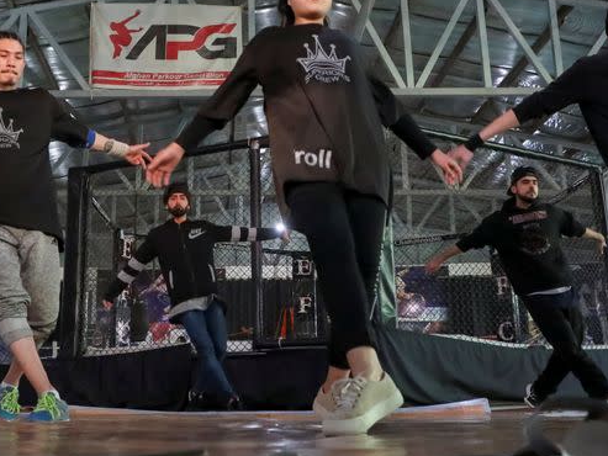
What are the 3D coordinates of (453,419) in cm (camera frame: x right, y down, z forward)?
(54, 69, 277)

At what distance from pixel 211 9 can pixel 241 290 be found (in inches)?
126

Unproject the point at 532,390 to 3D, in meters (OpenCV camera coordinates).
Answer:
(1.25, 0.89, 4.18)

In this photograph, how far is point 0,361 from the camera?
17425mm

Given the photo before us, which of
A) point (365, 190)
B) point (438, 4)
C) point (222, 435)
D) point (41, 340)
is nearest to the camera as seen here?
point (222, 435)

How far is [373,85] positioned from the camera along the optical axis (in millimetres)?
2221

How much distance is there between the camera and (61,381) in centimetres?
560

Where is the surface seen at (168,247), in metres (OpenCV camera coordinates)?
(-0.86, 0.12, 4.94)

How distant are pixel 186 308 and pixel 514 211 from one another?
209cm

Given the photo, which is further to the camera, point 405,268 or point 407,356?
point 405,268

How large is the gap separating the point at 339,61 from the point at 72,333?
13.5ft

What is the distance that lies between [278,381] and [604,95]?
307cm

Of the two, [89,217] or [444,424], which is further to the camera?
[89,217]

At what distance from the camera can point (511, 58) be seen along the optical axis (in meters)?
11.8

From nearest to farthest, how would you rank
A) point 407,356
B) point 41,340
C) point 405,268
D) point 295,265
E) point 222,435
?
1. point 222,435
2. point 41,340
3. point 407,356
4. point 295,265
5. point 405,268

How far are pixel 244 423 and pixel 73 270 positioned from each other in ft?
10.9

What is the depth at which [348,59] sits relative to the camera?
2114mm

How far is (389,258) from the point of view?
4903 mm

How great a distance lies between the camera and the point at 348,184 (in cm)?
195

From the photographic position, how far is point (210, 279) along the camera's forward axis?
4911mm

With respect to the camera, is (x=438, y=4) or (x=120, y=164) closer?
(x=120, y=164)

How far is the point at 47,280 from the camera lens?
304cm

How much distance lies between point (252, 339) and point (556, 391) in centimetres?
201
